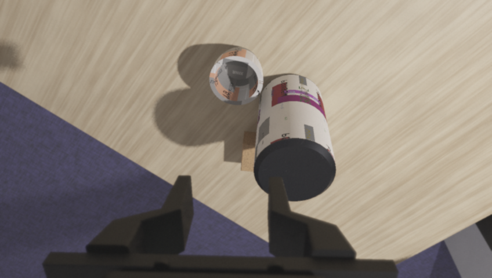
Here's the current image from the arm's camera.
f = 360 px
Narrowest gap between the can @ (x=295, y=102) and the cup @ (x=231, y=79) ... 10 millimetres
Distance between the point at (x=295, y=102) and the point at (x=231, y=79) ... 83 millimetres
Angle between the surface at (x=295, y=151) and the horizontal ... 0°
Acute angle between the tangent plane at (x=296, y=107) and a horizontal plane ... 90°
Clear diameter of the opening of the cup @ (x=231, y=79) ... 41 millimetres
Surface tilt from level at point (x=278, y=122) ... 90°
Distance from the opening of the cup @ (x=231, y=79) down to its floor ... 36 millimetres
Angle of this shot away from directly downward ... 35°
